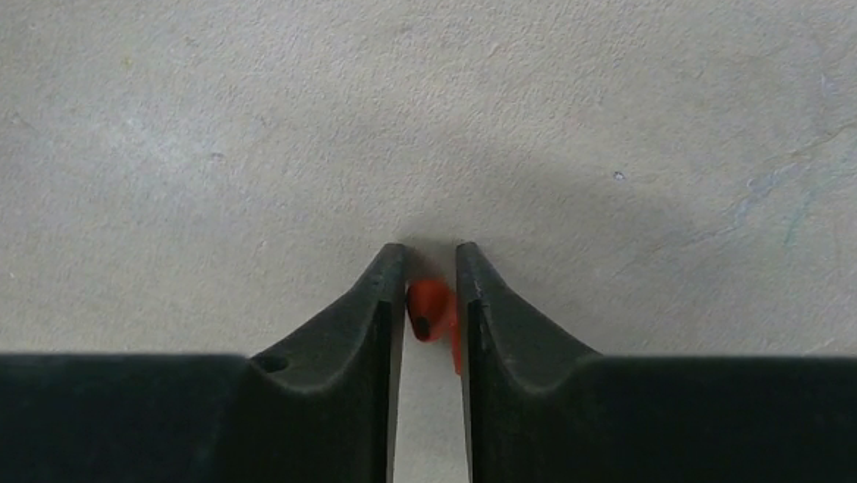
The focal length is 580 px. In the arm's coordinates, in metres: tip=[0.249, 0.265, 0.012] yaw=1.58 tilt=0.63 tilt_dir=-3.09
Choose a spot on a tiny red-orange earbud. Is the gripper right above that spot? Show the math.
Tiny red-orange earbud: at (430, 311)
Going straight down, the gripper lands at: (431, 251)
Gap right in the picture ≈ 0.000 m
Gap up in the picture ≈ -0.015 m
Picture right, in the arm's axes = (cos(yaw), sin(yaw)) = (cos(1.58), sin(1.58)) = (-0.009, 1.000)
Picture up, in the arm's axes = (-sin(yaw), cos(yaw)) = (-1.000, -0.009)
Move = gap right × picture right + gap up × picture up = 0.000 × (-0.009, 1.000) + (-0.015) × (-1.000, -0.009) = (0.015, 0.000) m
Target = tip + move = (0.249, 0.265) + (0.015, 0.000) = (0.264, 0.265) m
Length of the move = √(0.015² + 0.000²) = 0.015 m
Lined up (within 0.02 m)? 0.015 < 0.02, so yes
